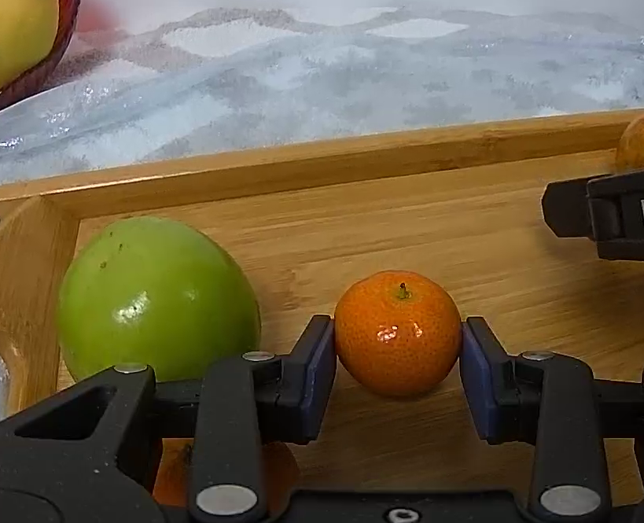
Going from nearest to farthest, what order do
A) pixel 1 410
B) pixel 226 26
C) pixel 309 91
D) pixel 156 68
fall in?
pixel 1 410 → pixel 309 91 → pixel 156 68 → pixel 226 26

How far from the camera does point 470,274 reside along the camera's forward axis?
0.684ft

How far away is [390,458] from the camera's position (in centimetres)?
15.8

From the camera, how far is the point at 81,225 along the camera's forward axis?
0.767ft

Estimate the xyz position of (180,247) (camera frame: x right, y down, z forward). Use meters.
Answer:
(-0.037, -0.003, 0.149)

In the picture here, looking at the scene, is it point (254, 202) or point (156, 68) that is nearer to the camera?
point (254, 202)

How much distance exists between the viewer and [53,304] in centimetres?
19.9

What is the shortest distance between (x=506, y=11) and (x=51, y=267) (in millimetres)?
521

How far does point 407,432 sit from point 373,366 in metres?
0.03

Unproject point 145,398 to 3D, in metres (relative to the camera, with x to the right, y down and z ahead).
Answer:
(-0.030, 0.024, 0.095)

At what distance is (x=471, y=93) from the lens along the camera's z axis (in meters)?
0.34

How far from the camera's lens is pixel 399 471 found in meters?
0.16

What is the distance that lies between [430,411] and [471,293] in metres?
0.05

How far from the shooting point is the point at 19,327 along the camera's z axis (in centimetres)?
17.9

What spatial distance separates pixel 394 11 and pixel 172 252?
0.44 metres

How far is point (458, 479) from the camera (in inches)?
6.00

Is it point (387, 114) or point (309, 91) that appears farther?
point (309, 91)

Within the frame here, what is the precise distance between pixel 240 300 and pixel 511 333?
3.60 inches

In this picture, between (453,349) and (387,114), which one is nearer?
(453,349)

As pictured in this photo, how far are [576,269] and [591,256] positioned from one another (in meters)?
0.01

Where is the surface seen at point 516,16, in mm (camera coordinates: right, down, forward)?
(187, -238, 513)

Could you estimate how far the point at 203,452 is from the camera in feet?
0.25

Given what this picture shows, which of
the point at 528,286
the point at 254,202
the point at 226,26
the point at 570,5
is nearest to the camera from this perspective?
the point at 528,286
